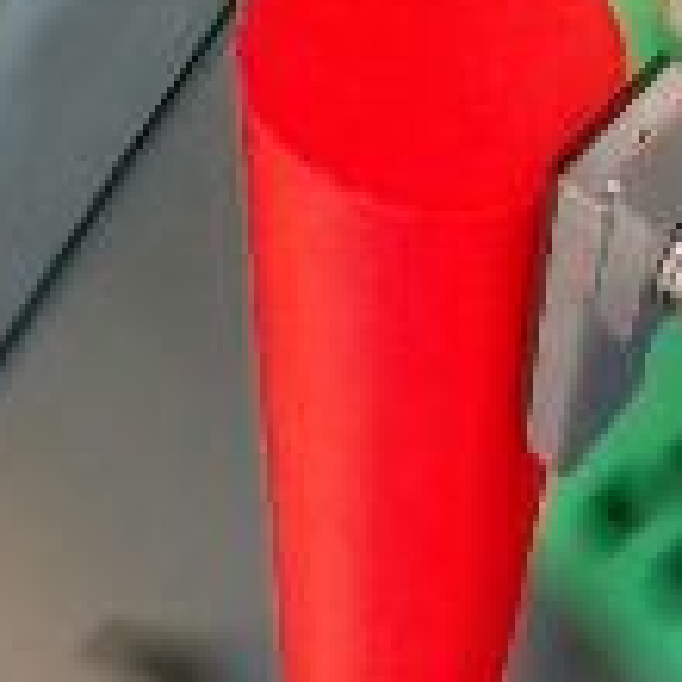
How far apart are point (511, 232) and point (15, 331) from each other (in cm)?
46.4

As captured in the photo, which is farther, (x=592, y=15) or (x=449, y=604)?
(x=449, y=604)

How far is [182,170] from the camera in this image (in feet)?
1.710

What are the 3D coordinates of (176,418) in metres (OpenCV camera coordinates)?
(-0.082, 0.030, 0.490)

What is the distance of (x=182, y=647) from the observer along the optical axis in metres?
0.460

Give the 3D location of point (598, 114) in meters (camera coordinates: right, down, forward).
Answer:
(0.029, -0.019, 0.110)

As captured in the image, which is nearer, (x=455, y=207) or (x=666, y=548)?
(x=455, y=207)

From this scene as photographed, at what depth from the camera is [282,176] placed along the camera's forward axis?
0.115m

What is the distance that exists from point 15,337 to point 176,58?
142 millimetres

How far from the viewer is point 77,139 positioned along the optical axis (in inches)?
20.52

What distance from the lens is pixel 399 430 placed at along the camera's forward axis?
13.0 cm

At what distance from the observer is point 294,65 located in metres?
0.120

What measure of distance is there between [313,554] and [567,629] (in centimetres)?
27.6

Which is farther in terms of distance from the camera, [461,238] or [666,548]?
[666,548]

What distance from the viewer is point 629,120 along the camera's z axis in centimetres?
10.8

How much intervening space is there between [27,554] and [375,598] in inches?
15.28

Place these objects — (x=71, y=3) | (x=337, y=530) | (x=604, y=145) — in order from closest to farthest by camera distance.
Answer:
1. (x=604, y=145)
2. (x=337, y=530)
3. (x=71, y=3)

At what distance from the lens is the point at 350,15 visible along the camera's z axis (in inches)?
4.94

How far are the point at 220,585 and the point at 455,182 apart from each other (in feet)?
1.224

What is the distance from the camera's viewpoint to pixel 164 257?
1.683ft

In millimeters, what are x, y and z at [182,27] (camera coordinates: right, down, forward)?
(-82, -123, 527)

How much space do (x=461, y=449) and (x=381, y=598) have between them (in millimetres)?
31

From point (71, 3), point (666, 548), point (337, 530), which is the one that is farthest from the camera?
point (71, 3)
